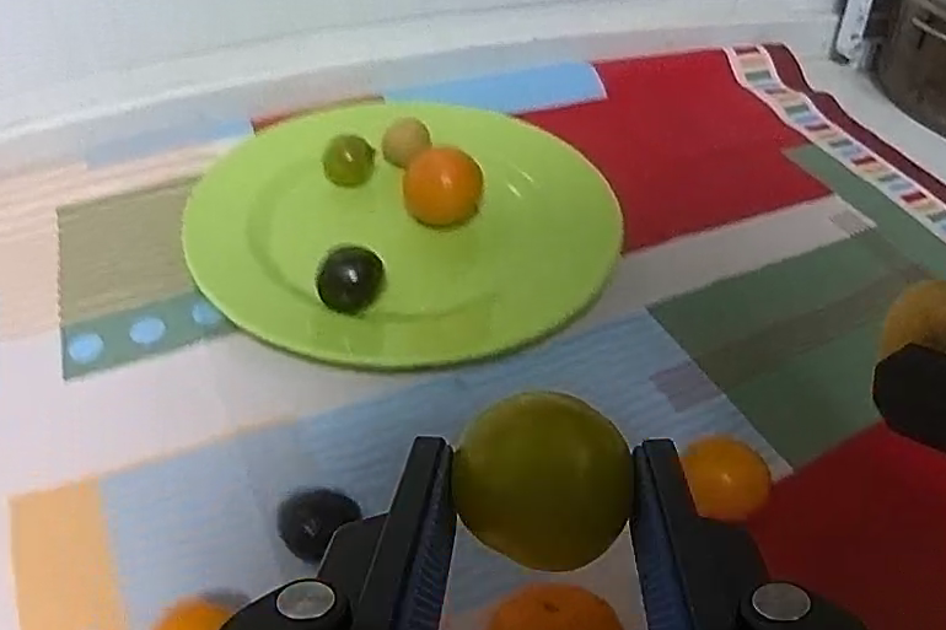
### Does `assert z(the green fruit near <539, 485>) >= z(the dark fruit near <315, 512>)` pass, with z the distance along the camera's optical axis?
no

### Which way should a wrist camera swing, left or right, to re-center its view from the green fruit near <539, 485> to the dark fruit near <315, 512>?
left

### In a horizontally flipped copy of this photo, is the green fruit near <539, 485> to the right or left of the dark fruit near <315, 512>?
left

